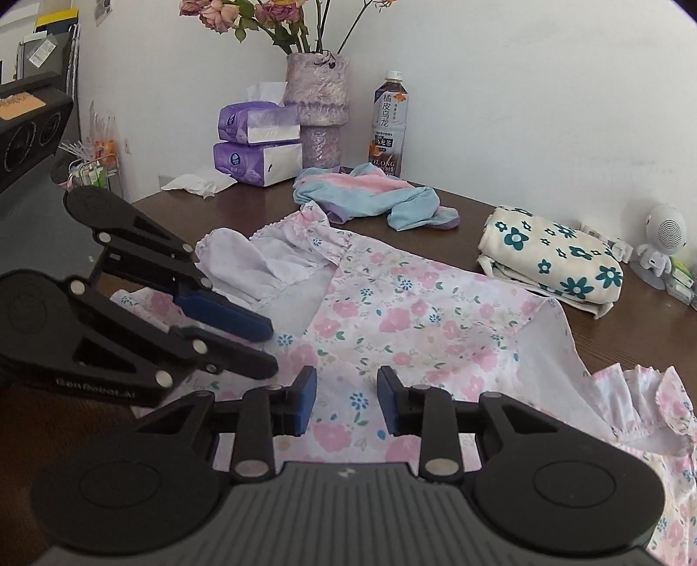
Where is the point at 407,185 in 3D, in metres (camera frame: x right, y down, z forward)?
(0.092, -0.167, 0.474)

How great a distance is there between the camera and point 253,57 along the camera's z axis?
0.649 m

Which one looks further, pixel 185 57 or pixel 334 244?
pixel 185 57

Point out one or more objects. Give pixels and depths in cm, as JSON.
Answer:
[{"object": "tea bottle", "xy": [389, 126], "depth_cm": 51.4}]

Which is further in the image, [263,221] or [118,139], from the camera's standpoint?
[118,139]

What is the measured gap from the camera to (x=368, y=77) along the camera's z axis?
53.6 cm

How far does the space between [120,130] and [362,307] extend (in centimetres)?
173.0

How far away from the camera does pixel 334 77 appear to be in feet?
1.636

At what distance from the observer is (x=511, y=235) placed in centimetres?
30.3

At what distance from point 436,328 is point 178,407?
20.7 cm

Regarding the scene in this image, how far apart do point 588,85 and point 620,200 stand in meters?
0.202

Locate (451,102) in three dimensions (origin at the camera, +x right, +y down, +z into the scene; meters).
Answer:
(0.186, -0.342, 0.488)

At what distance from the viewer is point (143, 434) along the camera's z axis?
0.058 meters

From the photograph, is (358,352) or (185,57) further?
(185,57)

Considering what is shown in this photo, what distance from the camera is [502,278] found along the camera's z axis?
12.41 inches

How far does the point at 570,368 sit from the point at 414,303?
14.1 centimetres

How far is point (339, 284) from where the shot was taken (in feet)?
0.902

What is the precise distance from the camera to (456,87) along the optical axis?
0.469 metres
